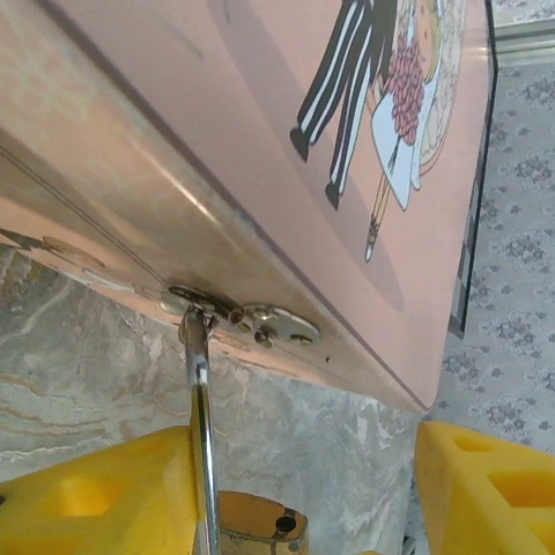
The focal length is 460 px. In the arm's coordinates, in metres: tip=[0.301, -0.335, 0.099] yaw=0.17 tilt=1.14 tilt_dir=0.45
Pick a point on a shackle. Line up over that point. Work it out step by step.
Shackle: at (201, 405)
Going straight down, the gripper lands at: (51, 378)
Gap right in the picture ~ -0.012 m, ignoring height (the point only appears right of the landing spot because of the viewpoint)
Gap up in the picture ~ 0.011 m, ignoring height (the point only appears below the landing spot because of the viewpoint)
Picture right, in the arm's axes = (cos(yaw), sin(yaw)) = (cos(0.17), sin(0.17)) = (0.986, 0.169)
Picture up, in the arm's axes = (-sin(yaw), cos(yaw)) = (-0.169, 0.986)
Move = gap right * picture right + gap up * picture up = -0.012 * (0.986, 0.169) + 0.011 * (-0.169, 0.986) = (-0.014, 0.009) m
New position = tip + move = (0.301, -0.335) + (-0.014, 0.009) = (0.287, -0.326) m
Distance to move = sqrt((-0.014)**2 + 0.009**2) = 0.017 m
Lined up already (within 0.02 m)? 0.017 < 0.02, so yes
